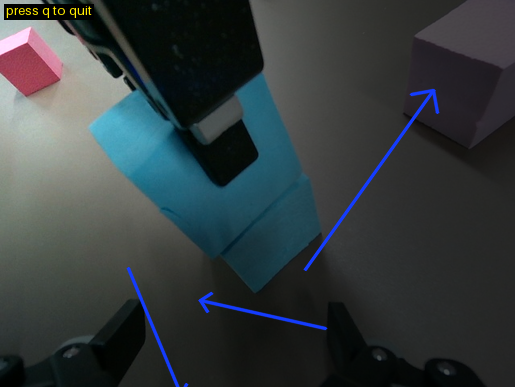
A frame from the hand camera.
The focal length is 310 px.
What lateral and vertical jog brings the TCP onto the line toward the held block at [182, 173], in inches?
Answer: Just 0.7 inches left and 2.9 inches up.
